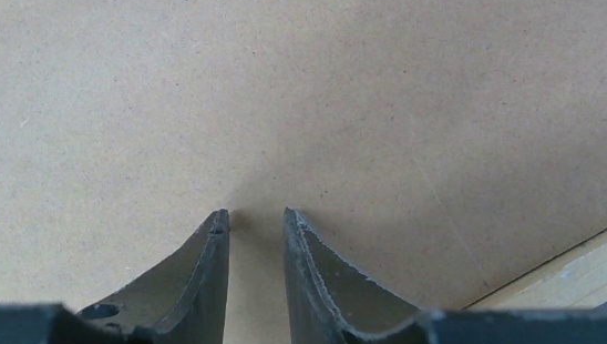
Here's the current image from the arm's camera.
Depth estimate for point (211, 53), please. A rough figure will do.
0.15m
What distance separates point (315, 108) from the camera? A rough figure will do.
0.15m
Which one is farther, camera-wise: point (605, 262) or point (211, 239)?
Point (605, 262)
